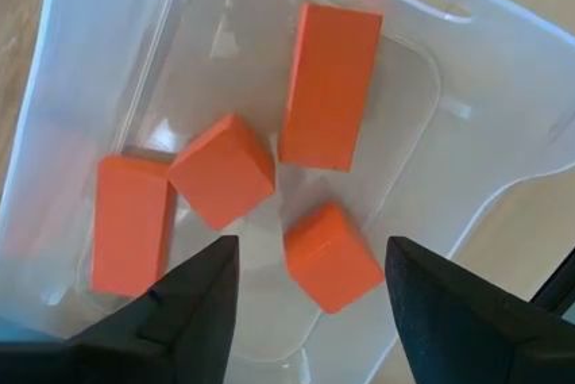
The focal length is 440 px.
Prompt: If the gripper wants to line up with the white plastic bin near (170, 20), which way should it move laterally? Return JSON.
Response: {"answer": "left"}

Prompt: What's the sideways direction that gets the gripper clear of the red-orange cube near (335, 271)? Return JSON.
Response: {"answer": "left"}

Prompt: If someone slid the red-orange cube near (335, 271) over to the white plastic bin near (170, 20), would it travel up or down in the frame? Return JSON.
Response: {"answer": "up"}

